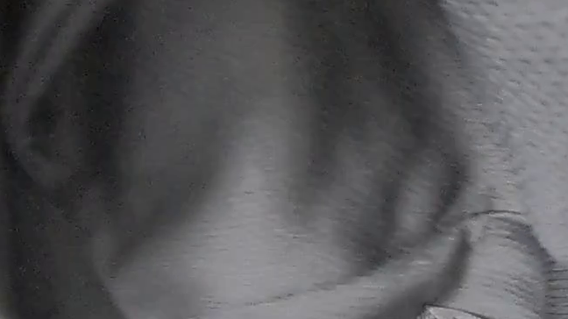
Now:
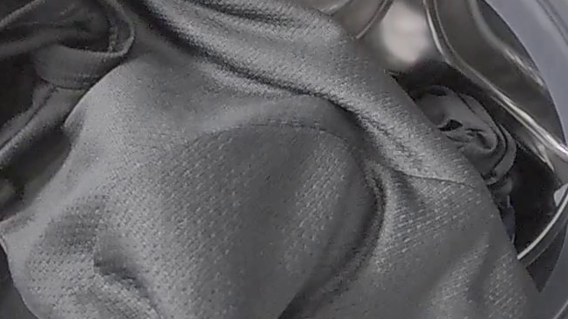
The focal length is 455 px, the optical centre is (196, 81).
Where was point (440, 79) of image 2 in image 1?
hidden
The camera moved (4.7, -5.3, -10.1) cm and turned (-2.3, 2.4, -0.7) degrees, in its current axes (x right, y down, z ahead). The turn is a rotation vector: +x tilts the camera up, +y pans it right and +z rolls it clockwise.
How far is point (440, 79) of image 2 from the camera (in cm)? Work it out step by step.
In image 1: hidden, so can't triangulate
Estimated depth ≈ 43.3 cm
